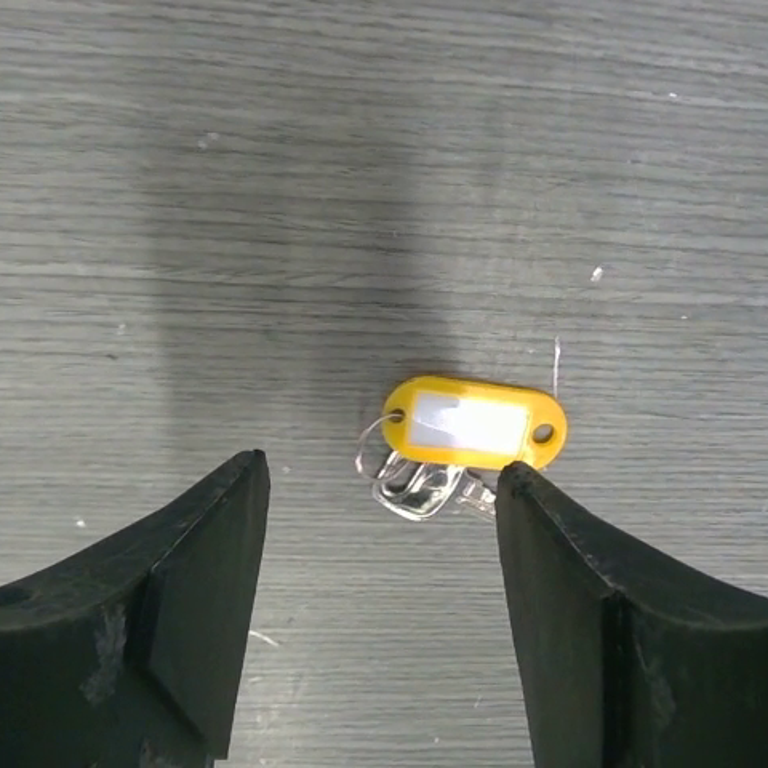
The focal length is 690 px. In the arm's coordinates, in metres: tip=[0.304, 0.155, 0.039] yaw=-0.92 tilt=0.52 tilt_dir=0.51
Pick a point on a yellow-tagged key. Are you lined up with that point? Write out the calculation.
Yellow-tagged key: at (479, 424)
Where the gripper would land: (371, 423)
Gap right in the picture ≈ 0.026 m
Gap up in the picture ≈ 0.000 m
Picture right, in the arm's axes = (cos(yaw), sin(yaw)) = (cos(-0.92), sin(-0.92)) = (0.606, -0.796)
Picture up, in the arm's axes = (-sin(yaw), cos(yaw)) = (0.796, 0.606)
Move = gap right × picture right + gap up × picture up = 0.026 × (0.606, -0.796) + 0.000 × (0.796, 0.606) = (0.016, -0.021) m
Target = tip + move = (0.304, 0.155) + (0.016, -0.021) = (0.320, 0.134) m
Distance to move = √(0.016² + (-0.021)²) = 0.026 m
Lined up (within 0.02 m)? 0.026 ≥ 0.02, so no
